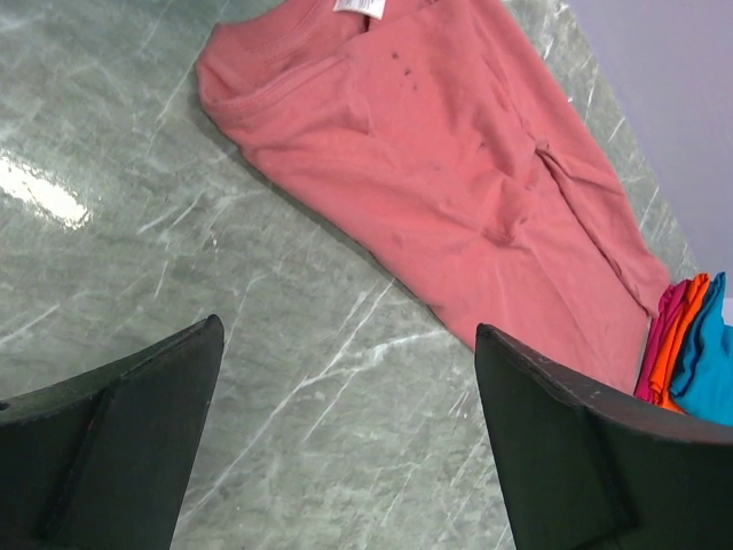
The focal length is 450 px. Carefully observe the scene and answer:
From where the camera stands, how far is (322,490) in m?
0.299

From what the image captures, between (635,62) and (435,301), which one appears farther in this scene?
(635,62)

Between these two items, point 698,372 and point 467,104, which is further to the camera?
point 698,372

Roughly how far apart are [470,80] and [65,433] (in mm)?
374

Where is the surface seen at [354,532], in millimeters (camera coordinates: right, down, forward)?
(-7, 181, 317)

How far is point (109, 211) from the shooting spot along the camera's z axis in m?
0.216

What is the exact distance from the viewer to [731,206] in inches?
25.66

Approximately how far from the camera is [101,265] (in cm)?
21.5

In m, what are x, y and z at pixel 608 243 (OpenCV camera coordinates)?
(0.301, -0.043, 0.550)

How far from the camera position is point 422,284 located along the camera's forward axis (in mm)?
343

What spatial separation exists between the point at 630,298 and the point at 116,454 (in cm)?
66.4

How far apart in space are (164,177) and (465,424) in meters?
0.308

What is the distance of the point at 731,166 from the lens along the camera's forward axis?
0.591 metres

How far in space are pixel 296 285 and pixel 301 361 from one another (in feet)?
0.159

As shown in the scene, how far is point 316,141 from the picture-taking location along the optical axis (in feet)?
0.893

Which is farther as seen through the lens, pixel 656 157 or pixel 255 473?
pixel 656 157

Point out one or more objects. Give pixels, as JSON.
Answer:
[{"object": "white neck label", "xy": [361, 6]}]

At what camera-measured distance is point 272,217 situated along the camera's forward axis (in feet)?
0.889
